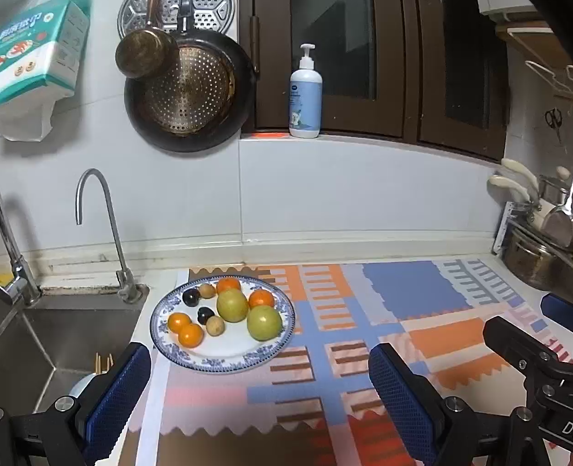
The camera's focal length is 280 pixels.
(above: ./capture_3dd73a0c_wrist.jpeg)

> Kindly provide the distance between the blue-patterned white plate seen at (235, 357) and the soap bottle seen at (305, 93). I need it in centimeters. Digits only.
44.2
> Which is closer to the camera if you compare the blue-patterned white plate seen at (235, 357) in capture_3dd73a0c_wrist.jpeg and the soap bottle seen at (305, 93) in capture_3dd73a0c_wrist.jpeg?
blue-patterned white plate
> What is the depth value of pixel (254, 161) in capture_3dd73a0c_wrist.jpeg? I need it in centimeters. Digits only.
49.7
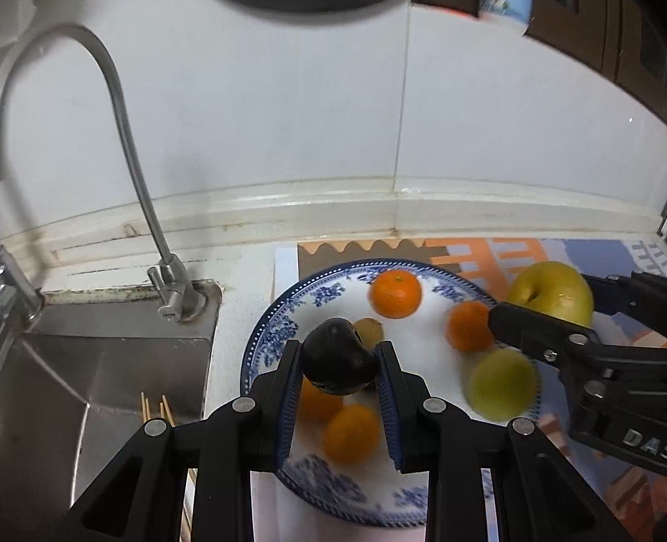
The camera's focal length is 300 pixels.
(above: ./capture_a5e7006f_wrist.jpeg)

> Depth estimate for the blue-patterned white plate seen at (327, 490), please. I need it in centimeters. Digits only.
13.3
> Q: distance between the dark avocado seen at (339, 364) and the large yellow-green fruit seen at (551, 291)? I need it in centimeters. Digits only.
9.9
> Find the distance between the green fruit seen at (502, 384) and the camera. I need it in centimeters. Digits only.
14.8
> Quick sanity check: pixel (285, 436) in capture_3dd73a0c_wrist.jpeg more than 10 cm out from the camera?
Yep
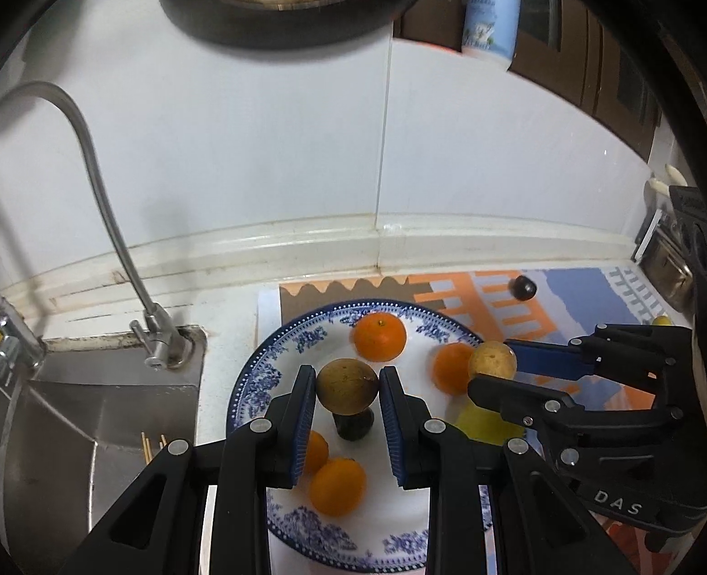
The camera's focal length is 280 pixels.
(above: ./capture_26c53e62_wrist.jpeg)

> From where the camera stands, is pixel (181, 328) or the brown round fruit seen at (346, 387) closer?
brown round fruit seen at (346, 387)
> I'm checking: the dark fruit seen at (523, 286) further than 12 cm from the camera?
Yep
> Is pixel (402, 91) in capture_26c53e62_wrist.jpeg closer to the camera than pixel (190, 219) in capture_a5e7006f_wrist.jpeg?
Yep
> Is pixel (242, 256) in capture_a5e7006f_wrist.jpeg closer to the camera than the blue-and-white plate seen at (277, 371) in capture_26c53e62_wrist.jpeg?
Nope
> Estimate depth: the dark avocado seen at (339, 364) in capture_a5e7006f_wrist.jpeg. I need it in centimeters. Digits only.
10.4
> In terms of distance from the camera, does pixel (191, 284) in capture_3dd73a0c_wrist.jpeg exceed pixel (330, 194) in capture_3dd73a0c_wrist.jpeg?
Nope
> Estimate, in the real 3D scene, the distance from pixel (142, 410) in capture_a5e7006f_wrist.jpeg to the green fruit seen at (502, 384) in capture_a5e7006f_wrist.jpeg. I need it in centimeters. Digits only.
26.1
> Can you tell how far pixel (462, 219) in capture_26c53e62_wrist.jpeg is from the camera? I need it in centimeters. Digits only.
30.9
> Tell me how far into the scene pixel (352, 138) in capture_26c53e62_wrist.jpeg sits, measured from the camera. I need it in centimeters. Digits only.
22.7
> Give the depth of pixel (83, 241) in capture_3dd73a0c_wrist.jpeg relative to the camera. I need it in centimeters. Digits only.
49.0
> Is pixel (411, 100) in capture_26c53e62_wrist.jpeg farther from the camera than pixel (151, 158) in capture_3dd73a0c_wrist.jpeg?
Nope
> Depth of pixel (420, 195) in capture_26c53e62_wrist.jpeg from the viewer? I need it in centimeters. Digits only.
28.0
